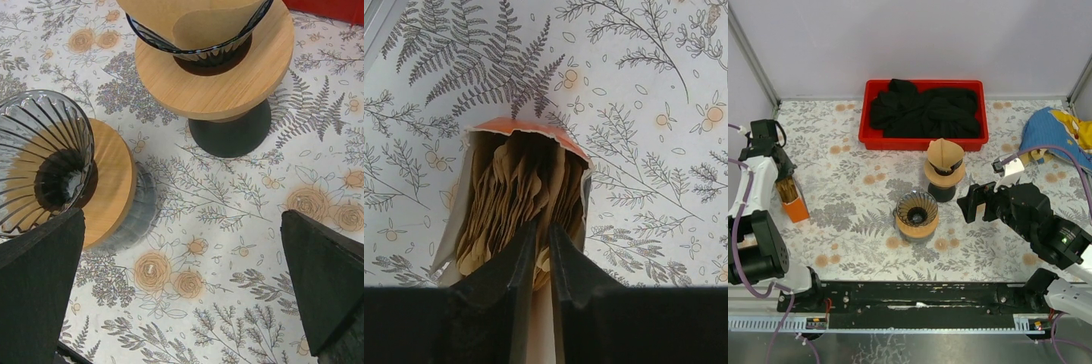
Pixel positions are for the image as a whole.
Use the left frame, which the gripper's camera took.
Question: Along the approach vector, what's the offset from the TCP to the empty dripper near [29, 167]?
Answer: Roughly 11.0 centimetres

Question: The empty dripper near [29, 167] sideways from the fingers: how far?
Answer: Left 13.0 centimetres

